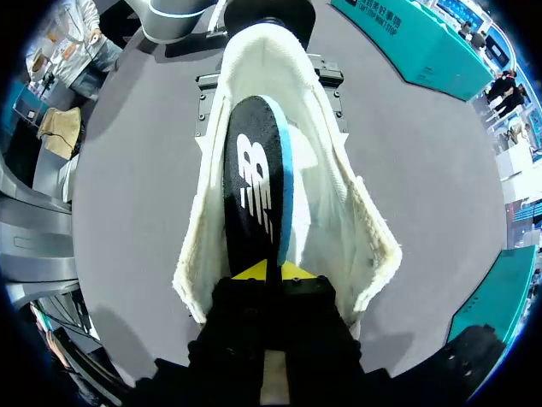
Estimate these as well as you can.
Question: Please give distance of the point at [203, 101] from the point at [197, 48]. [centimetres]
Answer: Roughly 20.3 centimetres in a straight line.

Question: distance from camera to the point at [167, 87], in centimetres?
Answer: That's 19.6 centimetres.

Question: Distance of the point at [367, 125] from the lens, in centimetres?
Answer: The depth is 17.9 centimetres.

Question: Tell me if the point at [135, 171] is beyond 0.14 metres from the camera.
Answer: yes

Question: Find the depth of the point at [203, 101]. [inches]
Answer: Maybe 5.2 inches.

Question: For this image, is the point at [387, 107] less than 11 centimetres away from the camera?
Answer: no

